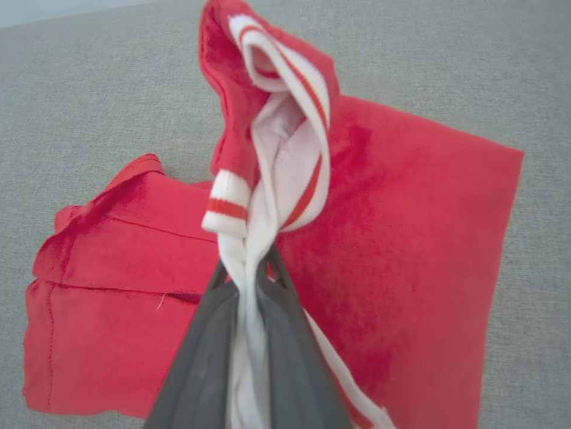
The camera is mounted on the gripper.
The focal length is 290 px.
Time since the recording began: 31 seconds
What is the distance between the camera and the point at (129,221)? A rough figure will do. about 177 millimeters
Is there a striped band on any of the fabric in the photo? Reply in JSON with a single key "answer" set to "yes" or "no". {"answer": "yes"}
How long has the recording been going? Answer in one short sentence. The recording has been going for 31 seconds.
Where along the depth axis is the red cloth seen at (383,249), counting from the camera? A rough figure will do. about 169 millimeters
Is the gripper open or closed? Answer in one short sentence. The gripper is closed, pinching some fabric.
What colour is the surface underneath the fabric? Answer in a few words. Grey
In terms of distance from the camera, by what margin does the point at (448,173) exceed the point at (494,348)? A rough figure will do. about 25 millimeters
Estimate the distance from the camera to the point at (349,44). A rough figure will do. about 254 millimeters
